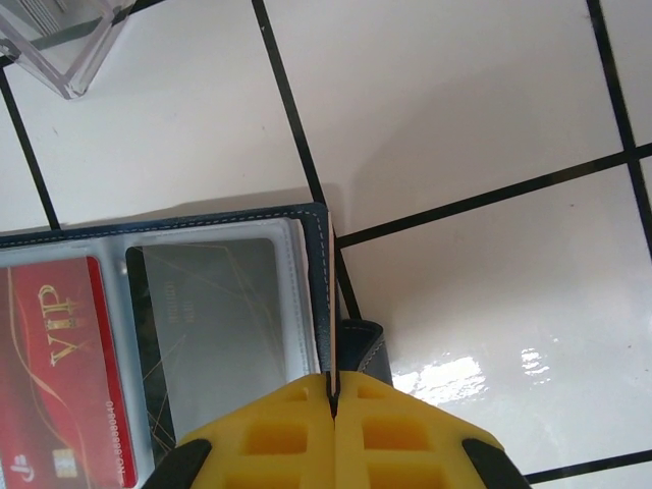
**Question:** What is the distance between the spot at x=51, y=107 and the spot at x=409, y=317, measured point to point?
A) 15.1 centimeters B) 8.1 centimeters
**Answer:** A

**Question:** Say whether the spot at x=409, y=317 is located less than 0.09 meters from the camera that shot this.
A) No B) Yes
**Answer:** A

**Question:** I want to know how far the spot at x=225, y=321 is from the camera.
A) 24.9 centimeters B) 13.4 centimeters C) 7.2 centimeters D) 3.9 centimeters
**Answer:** B

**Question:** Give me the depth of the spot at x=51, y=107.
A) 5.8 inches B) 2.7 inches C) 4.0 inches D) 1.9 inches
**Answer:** A

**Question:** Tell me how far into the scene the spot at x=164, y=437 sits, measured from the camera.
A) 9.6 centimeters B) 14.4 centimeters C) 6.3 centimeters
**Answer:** B

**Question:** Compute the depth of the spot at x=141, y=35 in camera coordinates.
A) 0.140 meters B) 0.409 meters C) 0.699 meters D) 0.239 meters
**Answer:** A

